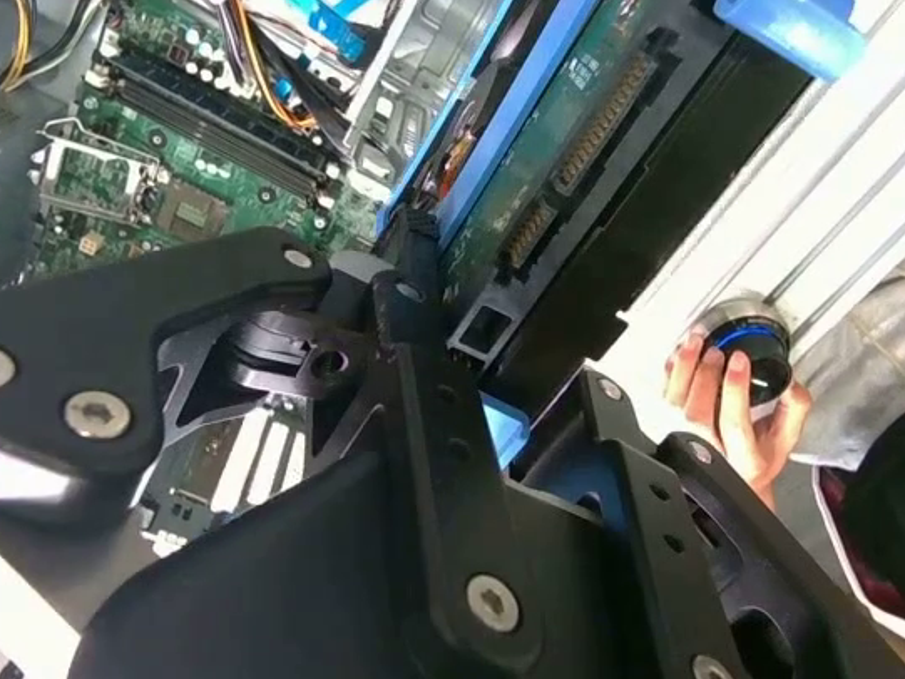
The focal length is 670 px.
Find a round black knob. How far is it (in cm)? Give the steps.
Position in the image: (743, 325)
Edges: (719, 304), (787, 387)
Span in the image = √((787 - 719)² + (387 - 304)²) = 107 px
Real span ≈ 7.4 cm
Depth = focal length × real span / span in the image = 670 × 7.4 / 107 = 46.3 cm
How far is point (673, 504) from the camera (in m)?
0.09
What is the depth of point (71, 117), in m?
0.39
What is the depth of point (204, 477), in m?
0.45
